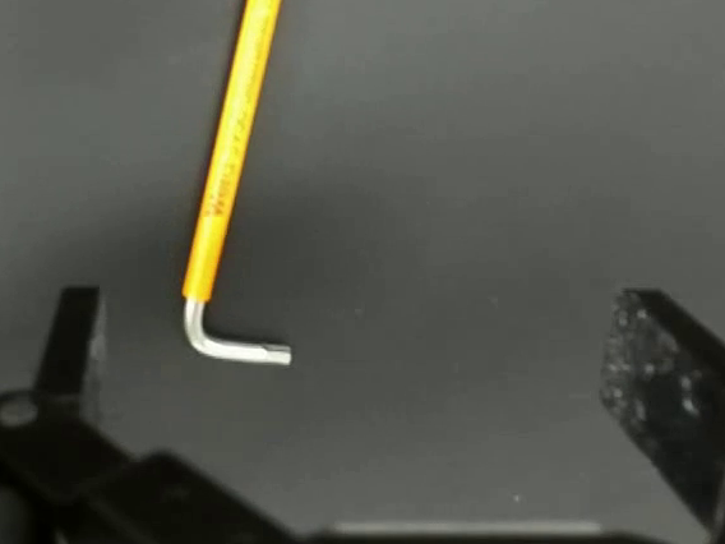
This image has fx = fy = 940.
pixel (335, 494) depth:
31cm
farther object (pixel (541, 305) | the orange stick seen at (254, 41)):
pixel (541, 305)
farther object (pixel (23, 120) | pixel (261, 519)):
pixel (23, 120)
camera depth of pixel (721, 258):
31cm
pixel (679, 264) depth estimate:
31cm
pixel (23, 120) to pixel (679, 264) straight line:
20cm
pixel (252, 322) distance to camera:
27cm
